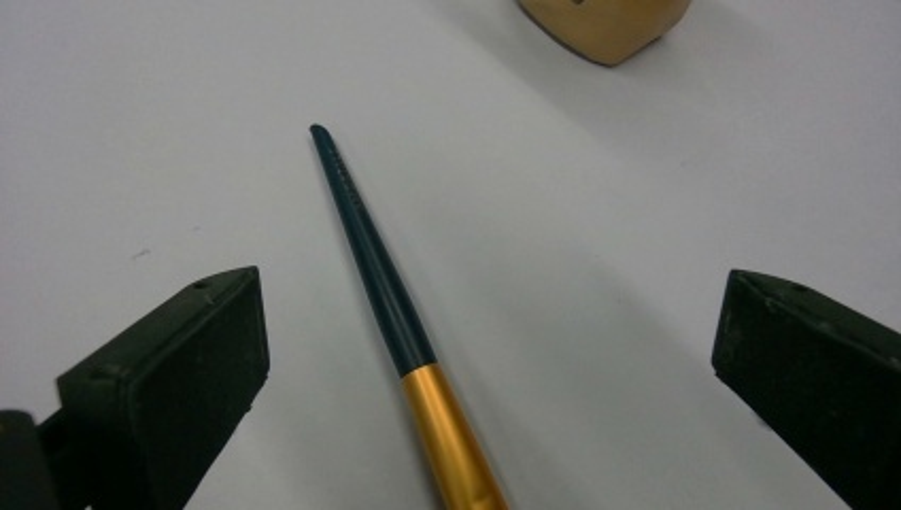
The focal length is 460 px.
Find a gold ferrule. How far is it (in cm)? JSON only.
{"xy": [455, 479], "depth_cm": 12.4}
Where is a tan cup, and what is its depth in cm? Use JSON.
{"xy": [604, 28], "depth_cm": 19.8}
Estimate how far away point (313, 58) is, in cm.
20.2
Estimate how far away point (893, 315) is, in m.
0.172
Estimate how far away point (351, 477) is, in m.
0.133
